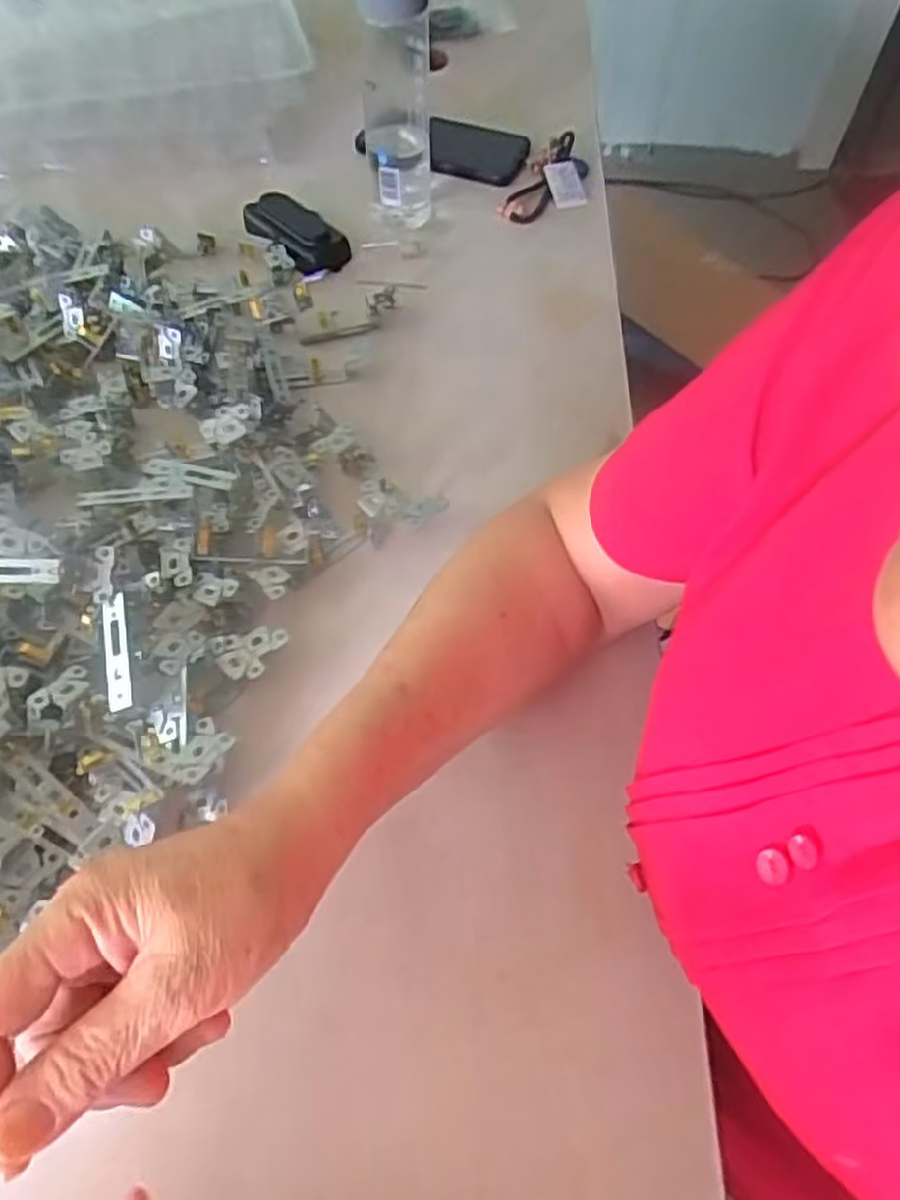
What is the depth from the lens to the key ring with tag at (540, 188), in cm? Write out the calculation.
Opposite edges: (500, 209), (589, 170)
Real size across the line of sight: about 9.3 cm
Size in the image = sqrt((589 - 500)^2 + (209 - 170)^2) = 97 px
Focal length: about 740 px
Depth = focal length * real size / size in the image = 740 * 9.3 / 97 = 70.9 cm
